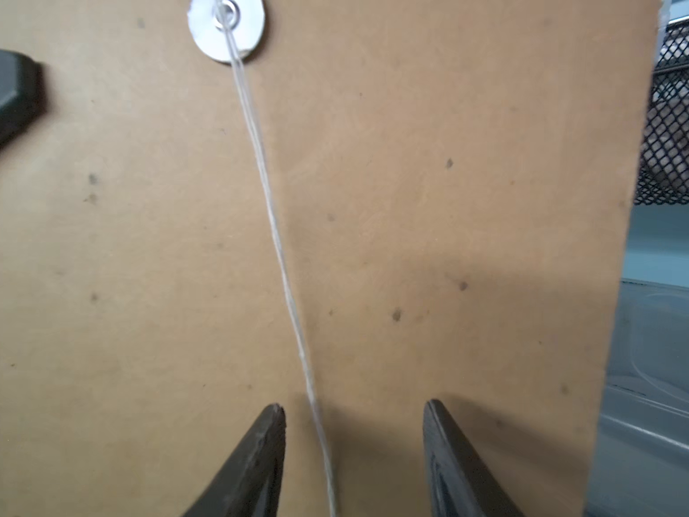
For alignment with the small disc @ (206,32), what lateral step should the arm take? A rough figure will do. 5 centimetres left
How far in the gripper's pointing direction does the small disc @ (206,32) lie beyond the fingertips? A rough figure will do. 6 centimetres
How much up or down, in tool terms, separates the jaws' aim from the small disc @ (206,32)? A rough figure will do. 11 centimetres up
